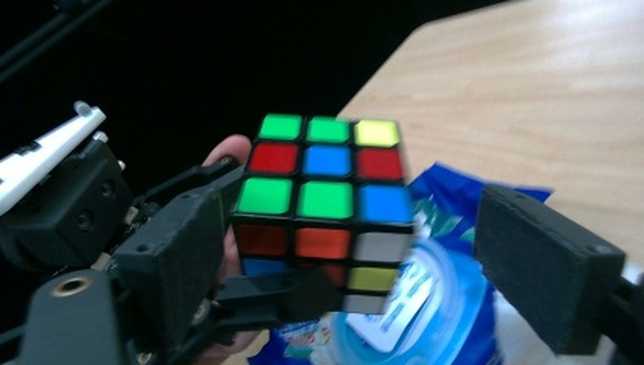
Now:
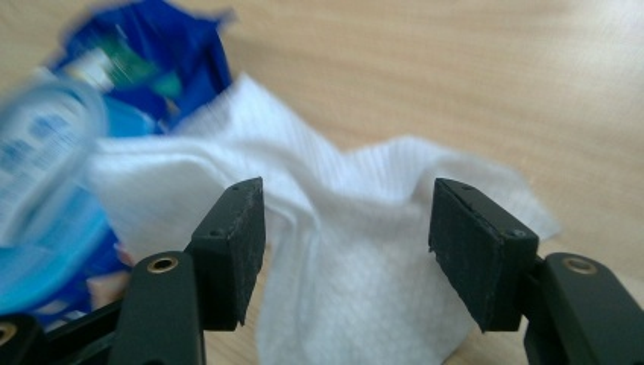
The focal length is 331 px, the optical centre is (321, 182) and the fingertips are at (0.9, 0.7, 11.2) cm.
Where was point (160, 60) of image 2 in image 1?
[464, 216]
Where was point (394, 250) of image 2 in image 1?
out of view
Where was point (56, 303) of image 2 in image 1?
out of view
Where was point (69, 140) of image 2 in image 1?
[426, 279]
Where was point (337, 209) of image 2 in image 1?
out of view
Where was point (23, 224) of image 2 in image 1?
[399, 336]
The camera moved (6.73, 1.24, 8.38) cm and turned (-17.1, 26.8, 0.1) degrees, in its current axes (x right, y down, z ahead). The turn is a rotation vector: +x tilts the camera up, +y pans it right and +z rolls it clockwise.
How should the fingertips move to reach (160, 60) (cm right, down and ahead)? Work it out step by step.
Same point in image 1: (464, 216)
Lens distortion: small
With the camera's turn undone = (464, 216) rotated by (17.1, -26.8, -0.1) degrees = (301, 116)
Shift in x = 301 − 160 = 141 px
Pixels from centre = 301 − 321 = -20 px
Depth = (focal length × move right − pixels from centre × move ahead) / shift = (331 × 6.73 − (-20) × 8.38) / 141 = (2227.63 − (-167.6)) / 141 = 2395.23 / 141 = 17.0 cm
Right of the camera = (x − centre x) × depth / focal length = (160 − 321) × 17.0 / 331 = -8.3 cm
Down from the camera = (y − centre y) × depth / focal length = (60 − 182) × 17.0 / 331 = -6.3 cm
From the fingertips = (right, down, depth) − fingertips = (-8.3, -6.3, 17.0) − (0.9, 0.7, 11.2) = (-9.2, -7.0, 5.8) cm
Between the fingers? no
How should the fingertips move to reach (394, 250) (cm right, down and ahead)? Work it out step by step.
Same point in image 1: out of view, so can't triangulate
Depth by eye ≈ 10.3 cm
Right of the camera = (x − centre x) × depth / focal length = (394 − 321) × 10.3 / 331 = 2.3 cm
Down from the camera = (y − centre y) × depth / focal length = (250 − 182) × 10.3 / 331 = 2.1 cm
From the fingertips = (right, down, depth) − fingertips = (2.3, 2.1, 10.3) − (0.9, 0.7, 11.2) = (1.4, 1.4, -0.9) cm
Between the fingers? maybe
